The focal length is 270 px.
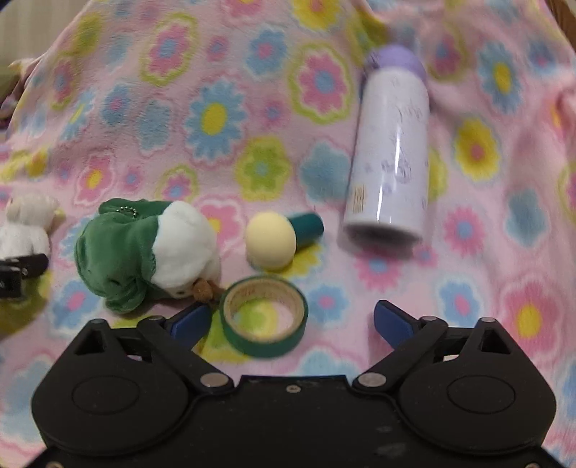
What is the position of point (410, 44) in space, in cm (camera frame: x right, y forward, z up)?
(12.2, 21.1, 20.8)

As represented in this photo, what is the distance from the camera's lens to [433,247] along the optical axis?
0.199 m

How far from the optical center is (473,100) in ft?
0.603

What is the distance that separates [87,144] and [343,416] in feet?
1.080

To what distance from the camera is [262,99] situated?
209 millimetres

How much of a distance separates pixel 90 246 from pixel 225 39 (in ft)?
0.691

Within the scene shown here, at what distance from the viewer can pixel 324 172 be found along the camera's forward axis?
220 millimetres

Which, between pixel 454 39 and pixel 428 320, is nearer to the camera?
pixel 428 320

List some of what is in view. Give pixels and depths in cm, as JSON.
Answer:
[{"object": "lilac bottle", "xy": [391, 151], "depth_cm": 17.9}, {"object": "green plush toy", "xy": [144, 252], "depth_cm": 11.9}, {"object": "teal handle", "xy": [308, 228], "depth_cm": 18.9}]

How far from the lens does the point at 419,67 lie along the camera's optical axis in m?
0.195

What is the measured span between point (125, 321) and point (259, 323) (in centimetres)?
8.4

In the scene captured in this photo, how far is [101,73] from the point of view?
203 mm

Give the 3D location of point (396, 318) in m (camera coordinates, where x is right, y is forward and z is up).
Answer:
(0.043, 0.106, -0.034)

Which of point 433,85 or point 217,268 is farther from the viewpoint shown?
point 433,85

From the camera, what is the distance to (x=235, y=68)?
7.95 inches

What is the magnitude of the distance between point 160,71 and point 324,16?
166 mm

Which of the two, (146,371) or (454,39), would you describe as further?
(454,39)

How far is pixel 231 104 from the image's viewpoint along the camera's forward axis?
0.699ft
